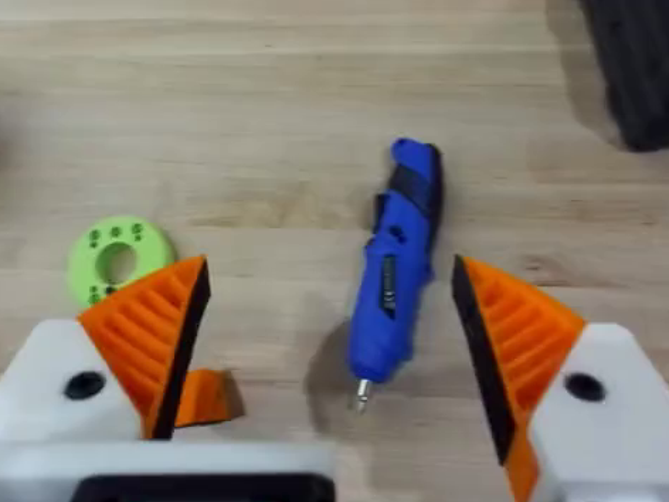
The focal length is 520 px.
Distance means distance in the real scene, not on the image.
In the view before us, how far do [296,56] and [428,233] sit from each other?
9.11 inches

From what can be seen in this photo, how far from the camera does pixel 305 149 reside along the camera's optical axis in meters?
0.48

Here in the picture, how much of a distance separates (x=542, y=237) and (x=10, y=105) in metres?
0.53

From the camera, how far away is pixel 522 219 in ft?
1.47

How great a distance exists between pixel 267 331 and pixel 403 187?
6.50 inches

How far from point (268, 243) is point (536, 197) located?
237 mm

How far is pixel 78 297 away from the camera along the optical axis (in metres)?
0.44

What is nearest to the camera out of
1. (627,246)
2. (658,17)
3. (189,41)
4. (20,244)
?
(658,17)

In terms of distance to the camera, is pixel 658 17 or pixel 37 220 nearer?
pixel 658 17

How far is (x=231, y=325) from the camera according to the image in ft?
1.45

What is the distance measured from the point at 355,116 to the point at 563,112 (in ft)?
0.62

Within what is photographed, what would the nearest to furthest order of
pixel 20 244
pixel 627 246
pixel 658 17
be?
pixel 658 17 → pixel 627 246 → pixel 20 244

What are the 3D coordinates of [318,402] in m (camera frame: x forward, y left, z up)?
(0.418, 0.013, -0.121)

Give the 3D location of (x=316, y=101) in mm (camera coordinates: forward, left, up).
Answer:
(495, 17, 144)

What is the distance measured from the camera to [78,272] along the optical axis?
44.2cm

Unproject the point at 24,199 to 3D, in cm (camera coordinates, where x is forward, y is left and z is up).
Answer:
(48.8, 29.4, 4.9)

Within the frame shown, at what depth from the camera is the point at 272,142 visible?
0.49 metres

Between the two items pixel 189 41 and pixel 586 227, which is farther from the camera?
pixel 189 41

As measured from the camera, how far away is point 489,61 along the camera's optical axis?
19.46 inches

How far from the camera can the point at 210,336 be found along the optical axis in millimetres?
439

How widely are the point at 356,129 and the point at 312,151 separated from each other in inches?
1.80

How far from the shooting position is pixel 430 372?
16.49 inches

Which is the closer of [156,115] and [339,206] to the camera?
[339,206]
